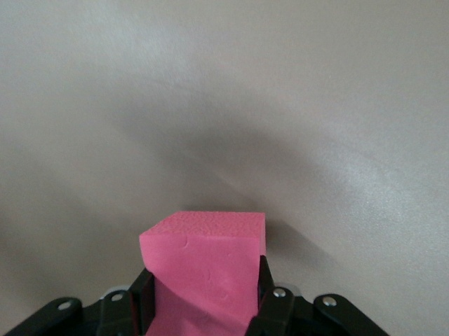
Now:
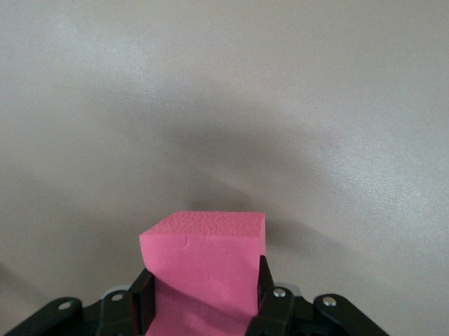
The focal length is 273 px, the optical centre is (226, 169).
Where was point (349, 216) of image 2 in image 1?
[399, 249]
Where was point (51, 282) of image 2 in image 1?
[53, 275]
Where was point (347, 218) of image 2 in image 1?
[397, 250]
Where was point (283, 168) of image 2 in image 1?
[331, 186]
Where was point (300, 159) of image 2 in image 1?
[352, 179]
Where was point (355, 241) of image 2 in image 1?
[403, 277]
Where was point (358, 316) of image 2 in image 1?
on the gripper
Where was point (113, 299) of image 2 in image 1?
on the gripper
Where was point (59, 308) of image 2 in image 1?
on the gripper
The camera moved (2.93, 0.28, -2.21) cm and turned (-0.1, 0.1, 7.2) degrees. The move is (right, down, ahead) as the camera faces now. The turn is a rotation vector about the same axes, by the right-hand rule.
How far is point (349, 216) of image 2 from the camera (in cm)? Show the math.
Match in image 1: (399, 249)
Lens distortion: small
Without the rotation = (399, 249) rotated by (0.1, -0.1, -7.2) degrees = (407, 226)
Disparity in x = 407 − 349 = 58 px
Pixels from centre = 407 − 226 = 181 px
Depth = (focal length × move right − pixels from centre × move ahead) / disparity = (273 × 2.93 − 181 × (-2.21)) / 58 = (799.89 − (-400.01)) / 58 = 1199.9 / 58 = 20.7 cm
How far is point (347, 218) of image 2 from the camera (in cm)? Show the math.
Match in image 1: (397, 250)
Lens distortion: small
Without the rotation = (397, 250) rotated by (0.1, -0.1, -7.2) degrees = (405, 227)
Disparity in x = 405 − 347 = 58 px
Pixels from centre = 405 − 226 = 179 px
Depth = (focal length × move right − pixels from centre × move ahead) / disparity = (273 × 2.93 − 179 × (-2.21)) / 58 = (799.89 − (-395.59)) / 58 = 1195.48 / 58 = 20.6 cm
